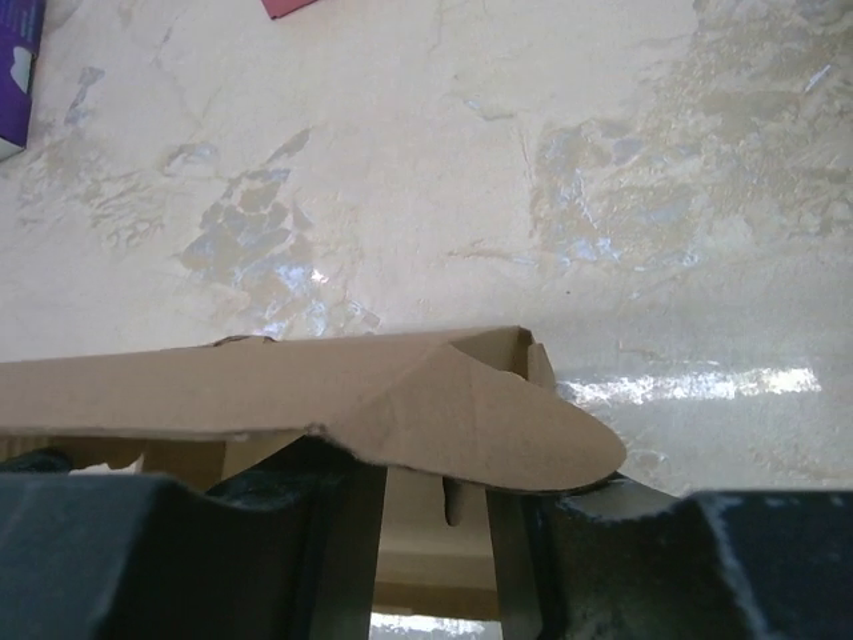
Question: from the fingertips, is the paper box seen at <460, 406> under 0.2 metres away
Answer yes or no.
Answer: Yes

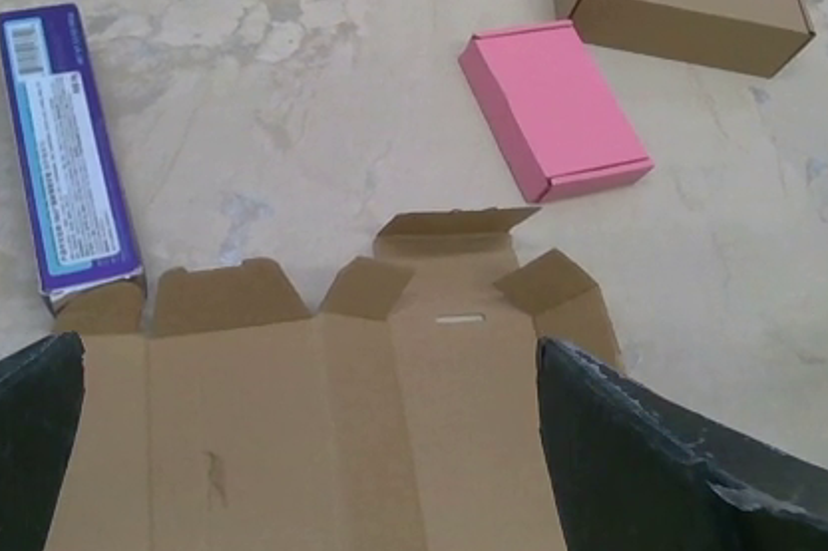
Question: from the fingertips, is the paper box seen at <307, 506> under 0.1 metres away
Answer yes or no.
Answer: No

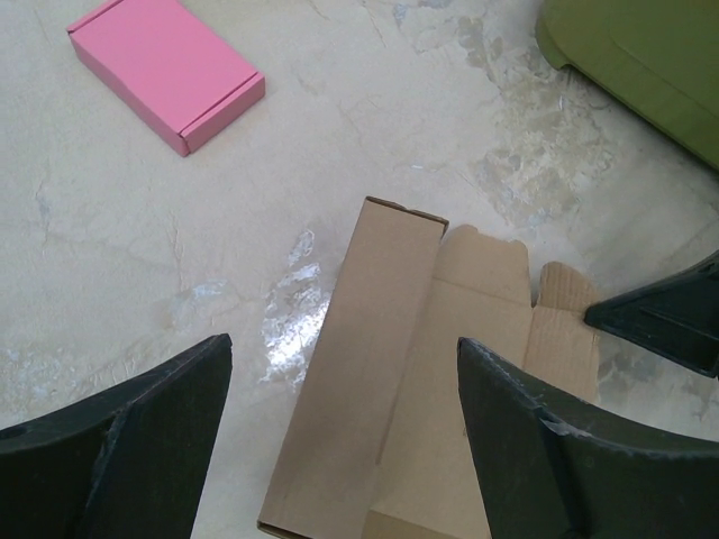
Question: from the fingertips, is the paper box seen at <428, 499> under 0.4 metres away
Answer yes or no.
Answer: Yes

